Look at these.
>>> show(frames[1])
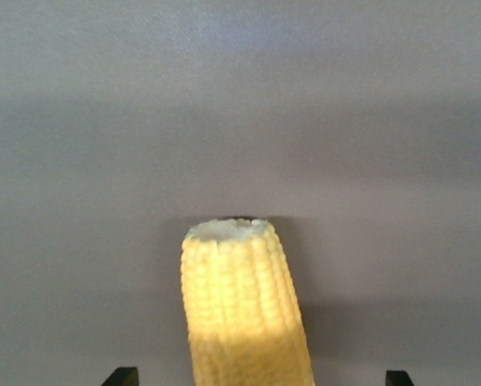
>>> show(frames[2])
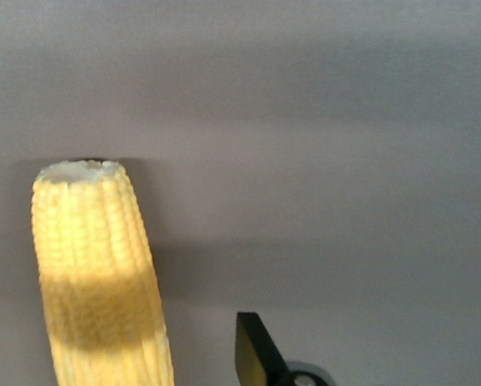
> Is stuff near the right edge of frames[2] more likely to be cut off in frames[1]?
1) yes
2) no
1
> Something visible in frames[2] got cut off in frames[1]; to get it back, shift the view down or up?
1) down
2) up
1
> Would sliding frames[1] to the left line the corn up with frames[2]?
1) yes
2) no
1
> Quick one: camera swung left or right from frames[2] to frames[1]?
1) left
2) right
1
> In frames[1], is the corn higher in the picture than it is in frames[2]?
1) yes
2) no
2
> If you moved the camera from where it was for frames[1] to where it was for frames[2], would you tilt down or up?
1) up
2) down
2
